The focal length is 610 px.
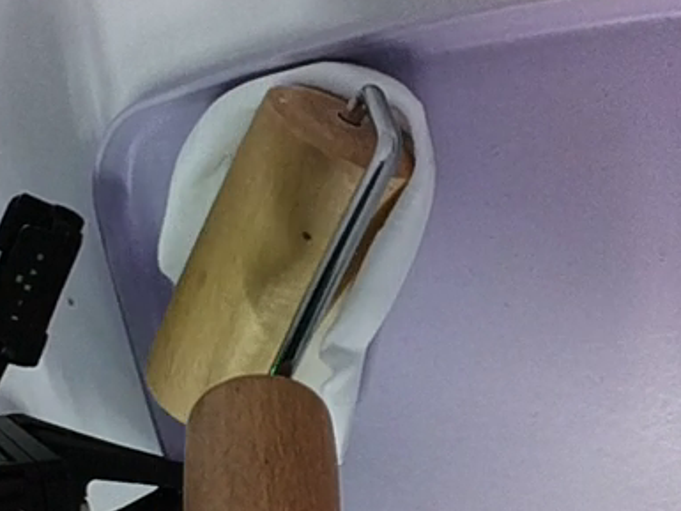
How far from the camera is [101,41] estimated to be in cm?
18.1

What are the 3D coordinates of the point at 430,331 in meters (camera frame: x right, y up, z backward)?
(0.024, -0.020, -0.157)

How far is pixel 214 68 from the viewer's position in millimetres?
165

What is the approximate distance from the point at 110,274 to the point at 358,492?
4.52 inches

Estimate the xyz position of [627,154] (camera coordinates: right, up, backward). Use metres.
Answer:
(0.064, 0.023, -0.125)

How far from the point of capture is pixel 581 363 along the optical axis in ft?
0.464

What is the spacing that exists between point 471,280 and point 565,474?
60mm

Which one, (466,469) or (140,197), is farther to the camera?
(140,197)

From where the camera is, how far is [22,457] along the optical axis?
16.4 cm

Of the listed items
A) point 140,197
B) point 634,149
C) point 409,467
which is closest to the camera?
point 634,149

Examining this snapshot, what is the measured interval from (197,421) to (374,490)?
10.2cm

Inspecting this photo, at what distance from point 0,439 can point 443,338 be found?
14.6 centimetres

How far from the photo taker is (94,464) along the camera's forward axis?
0.623 feet

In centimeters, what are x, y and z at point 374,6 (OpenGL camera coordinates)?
(0.9, 6.0, -13.9)

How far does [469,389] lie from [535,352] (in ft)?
0.069

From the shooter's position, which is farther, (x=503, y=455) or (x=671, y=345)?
(x=503, y=455)

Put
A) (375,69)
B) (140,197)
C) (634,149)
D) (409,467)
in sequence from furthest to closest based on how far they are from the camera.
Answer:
(140,197) > (409,467) > (375,69) > (634,149)

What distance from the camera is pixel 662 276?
12.8 cm

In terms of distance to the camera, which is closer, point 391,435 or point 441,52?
point 441,52

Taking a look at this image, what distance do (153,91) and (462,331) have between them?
0.378 ft

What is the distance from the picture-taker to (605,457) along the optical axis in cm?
14.4

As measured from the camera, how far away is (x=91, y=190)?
20.0 cm

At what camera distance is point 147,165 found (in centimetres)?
18.7
